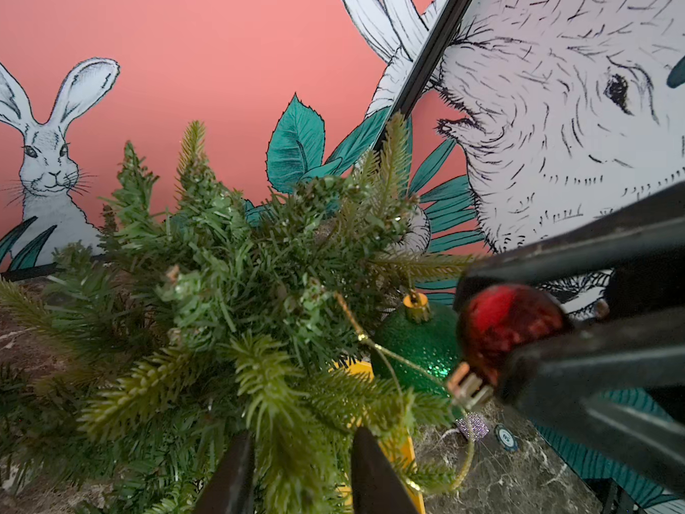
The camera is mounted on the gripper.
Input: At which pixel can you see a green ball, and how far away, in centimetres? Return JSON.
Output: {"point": [410, 348], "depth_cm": 16.3}
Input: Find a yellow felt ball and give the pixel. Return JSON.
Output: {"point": null}
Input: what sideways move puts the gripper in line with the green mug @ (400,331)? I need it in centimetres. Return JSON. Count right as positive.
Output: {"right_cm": null}
